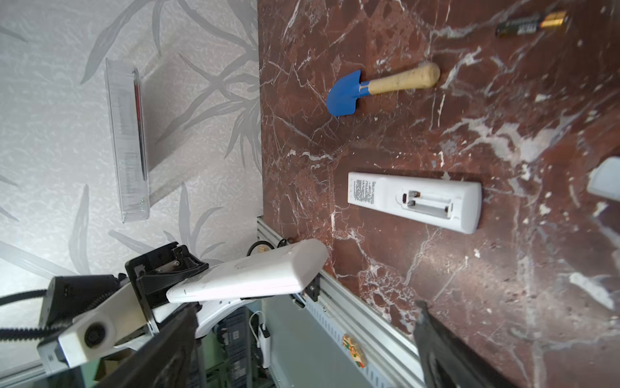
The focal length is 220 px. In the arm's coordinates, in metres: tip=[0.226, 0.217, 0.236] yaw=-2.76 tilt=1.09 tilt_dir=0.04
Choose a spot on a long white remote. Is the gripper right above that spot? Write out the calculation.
Long white remote: at (387, 194)
Going straight down, the gripper lands at: (511, 231)
Error right in the picture ≈ -0.122 m
Error up in the picture ≈ 0.018 m
Picture right, in the arm's axes = (cos(yaw), sin(yaw)) = (cos(-2.76), sin(-2.76)) = (-0.928, -0.372)
Picture up, in the arm's axes = (-sin(yaw), cos(yaw)) = (0.372, -0.928)
Move = error right × picture right + error up × picture up = -0.122 × (-0.928, -0.372) + 0.018 × (0.372, -0.928) = (0.120, 0.029) m
New position = tip + move = (0.226, 0.217) + (0.120, 0.029) = (0.346, 0.246) m
Distance to move = √(0.120² + 0.029²) = 0.123 m
Lined up (within 0.02 m)? 0.123 ≥ 0.02, so no
